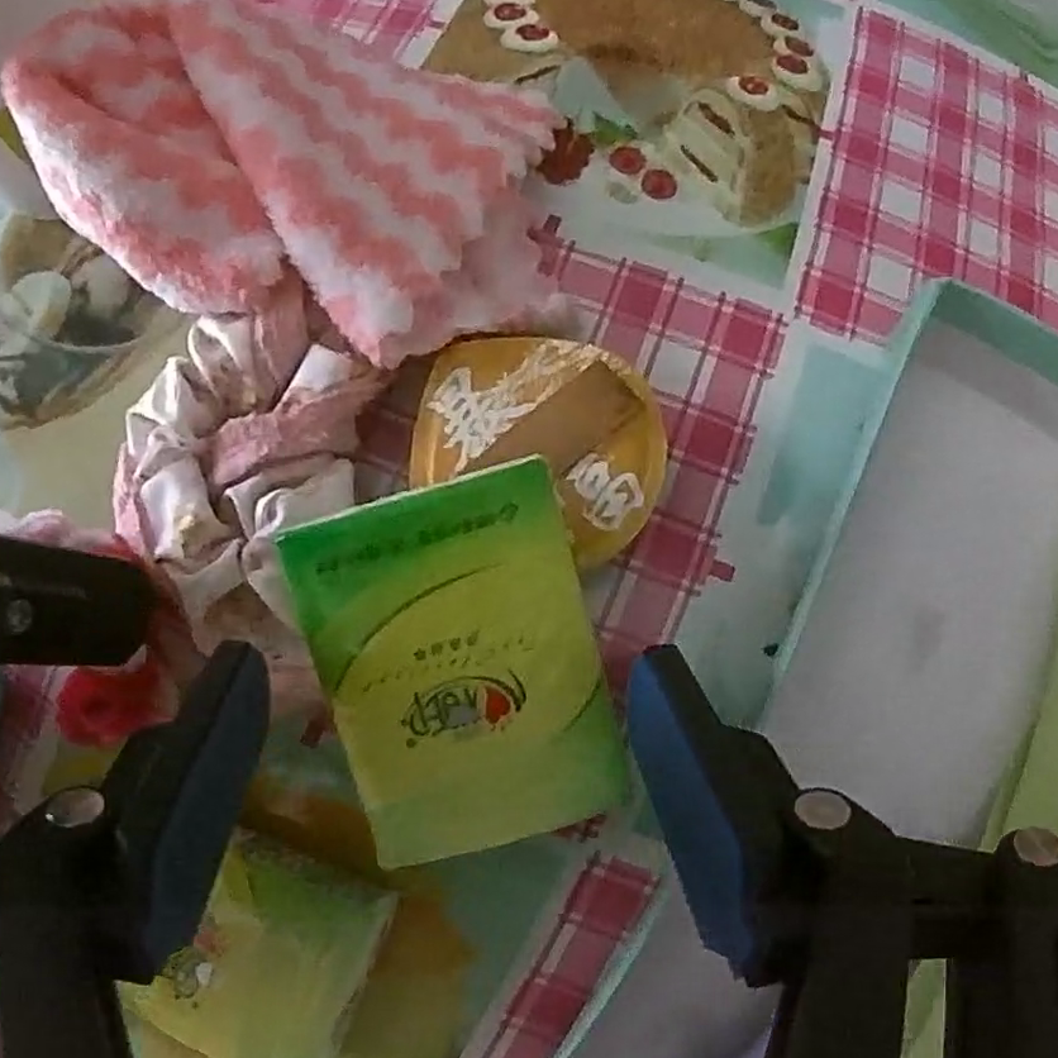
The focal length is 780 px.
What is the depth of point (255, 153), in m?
0.151
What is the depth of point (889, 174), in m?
0.174
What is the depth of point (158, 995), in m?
0.115
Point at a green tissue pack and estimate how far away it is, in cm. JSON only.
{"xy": [472, 675], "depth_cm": 11.9}
